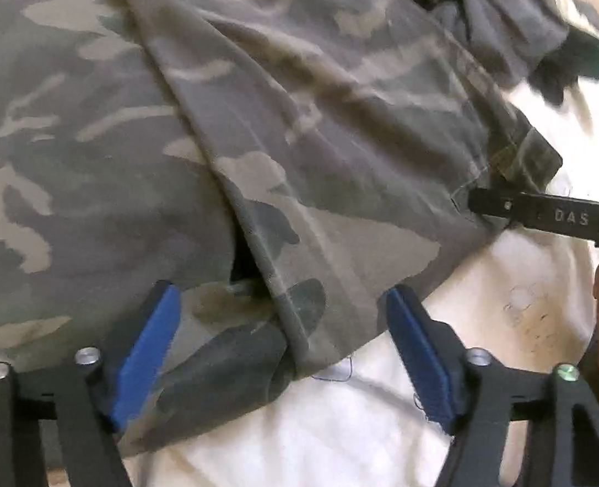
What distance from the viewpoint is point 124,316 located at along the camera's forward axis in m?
0.144

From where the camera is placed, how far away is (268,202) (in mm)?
169

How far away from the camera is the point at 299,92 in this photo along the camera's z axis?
0.667 feet

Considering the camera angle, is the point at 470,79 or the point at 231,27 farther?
the point at 470,79

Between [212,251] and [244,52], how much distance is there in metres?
0.128

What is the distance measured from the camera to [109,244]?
149 millimetres

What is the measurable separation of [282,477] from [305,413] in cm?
4.2

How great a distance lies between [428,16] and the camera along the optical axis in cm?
26.6

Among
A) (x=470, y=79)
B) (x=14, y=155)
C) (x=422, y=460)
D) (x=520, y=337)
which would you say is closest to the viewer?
(x=14, y=155)

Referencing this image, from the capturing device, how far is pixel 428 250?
7.80 inches

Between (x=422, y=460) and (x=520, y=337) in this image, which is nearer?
(x=422, y=460)

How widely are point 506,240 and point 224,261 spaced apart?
21.5cm

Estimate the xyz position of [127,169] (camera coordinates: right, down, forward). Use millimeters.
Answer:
(-91, -37, 159)

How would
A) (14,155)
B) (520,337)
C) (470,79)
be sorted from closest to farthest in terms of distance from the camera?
1. (14,155)
2. (520,337)
3. (470,79)

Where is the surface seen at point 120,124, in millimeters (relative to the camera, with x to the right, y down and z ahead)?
(-102, -65, 165)

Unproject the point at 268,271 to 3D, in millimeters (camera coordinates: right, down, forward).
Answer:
(-14, 13, 159)

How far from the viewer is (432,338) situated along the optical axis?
0.283 feet

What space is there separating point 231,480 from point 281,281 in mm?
116

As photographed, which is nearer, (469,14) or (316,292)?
(316,292)

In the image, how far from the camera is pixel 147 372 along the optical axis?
0.266ft

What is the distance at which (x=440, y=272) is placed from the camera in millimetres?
201

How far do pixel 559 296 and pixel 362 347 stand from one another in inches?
7.47

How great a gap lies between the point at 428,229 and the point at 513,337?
0.117m
